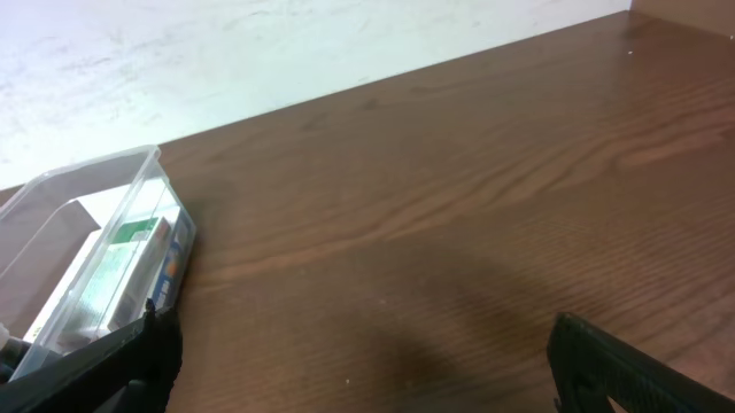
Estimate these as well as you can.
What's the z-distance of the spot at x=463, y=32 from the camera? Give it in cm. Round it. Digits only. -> 58
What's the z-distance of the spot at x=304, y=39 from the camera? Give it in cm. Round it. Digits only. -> 55
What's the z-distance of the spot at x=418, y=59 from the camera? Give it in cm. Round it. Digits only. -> 59
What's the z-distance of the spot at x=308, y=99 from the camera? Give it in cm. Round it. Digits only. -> 60
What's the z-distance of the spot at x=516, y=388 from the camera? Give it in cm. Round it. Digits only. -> 22
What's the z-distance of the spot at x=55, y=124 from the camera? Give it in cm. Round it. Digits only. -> 55
